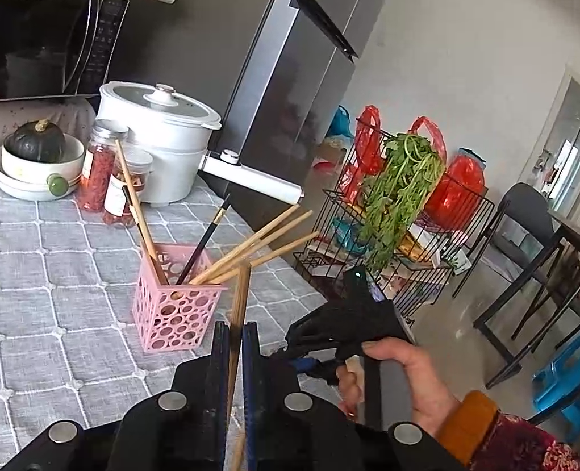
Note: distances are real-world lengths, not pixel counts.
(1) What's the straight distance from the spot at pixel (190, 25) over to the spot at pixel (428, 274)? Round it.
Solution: ~33 inches
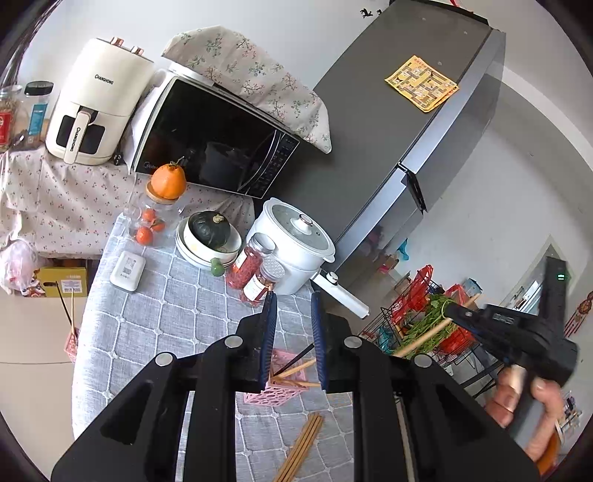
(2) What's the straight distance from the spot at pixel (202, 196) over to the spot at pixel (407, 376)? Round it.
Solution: ~28 inches
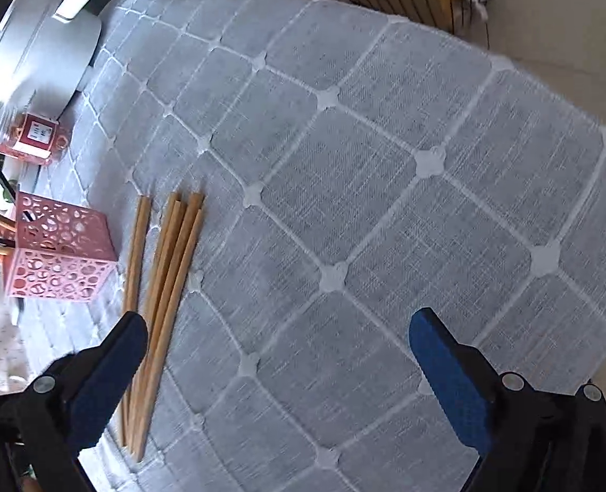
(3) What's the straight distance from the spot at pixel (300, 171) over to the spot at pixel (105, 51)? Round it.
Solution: ~16 inches
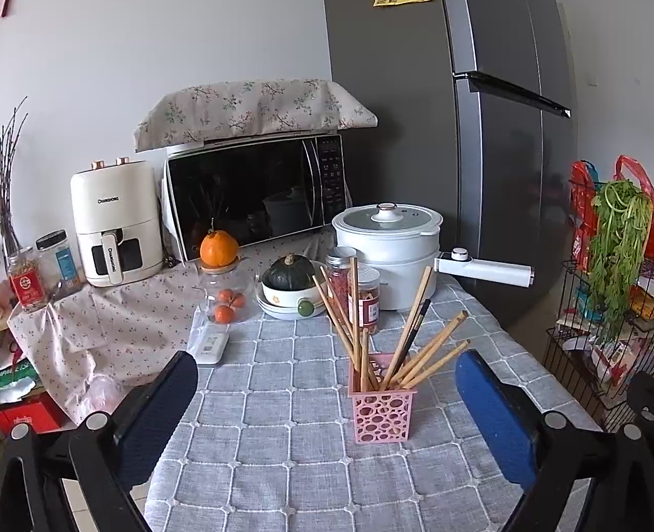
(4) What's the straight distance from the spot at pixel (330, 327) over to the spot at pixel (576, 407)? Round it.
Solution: ~19 inches
